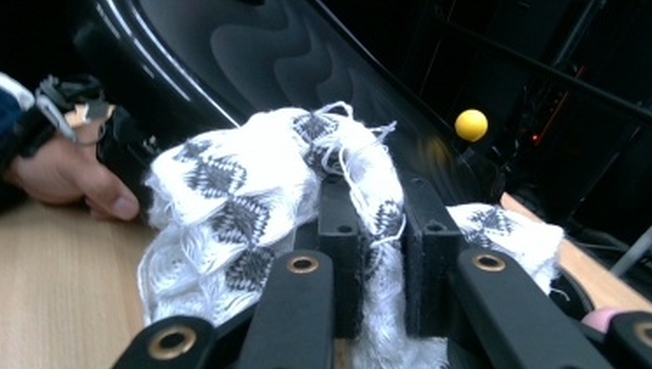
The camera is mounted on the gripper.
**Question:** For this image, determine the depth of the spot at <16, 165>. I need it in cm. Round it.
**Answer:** It's about 29 cm away.

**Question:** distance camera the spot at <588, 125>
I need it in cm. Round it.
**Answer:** It's about 169 cm away.

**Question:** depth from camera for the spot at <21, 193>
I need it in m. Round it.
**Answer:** Its depth is about 0.33 m.

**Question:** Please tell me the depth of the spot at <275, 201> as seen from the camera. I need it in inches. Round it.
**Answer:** It's 4 in away.

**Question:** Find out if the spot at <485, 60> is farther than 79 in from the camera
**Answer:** no

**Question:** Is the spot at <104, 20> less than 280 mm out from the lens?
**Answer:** yes

